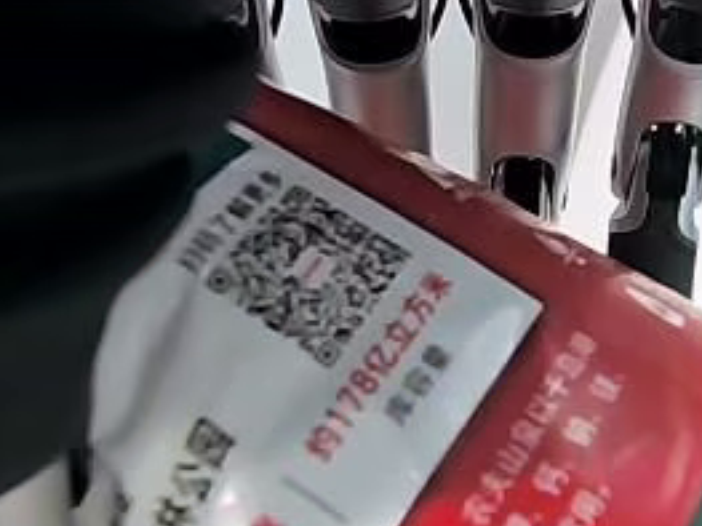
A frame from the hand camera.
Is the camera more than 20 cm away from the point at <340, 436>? No
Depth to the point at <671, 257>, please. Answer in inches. It's 5.6 in away.
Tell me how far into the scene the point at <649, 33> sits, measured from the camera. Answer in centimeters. Depth: 12.0 cm.
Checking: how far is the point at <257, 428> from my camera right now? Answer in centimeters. About 8.2 cm.
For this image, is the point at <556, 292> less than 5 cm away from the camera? No
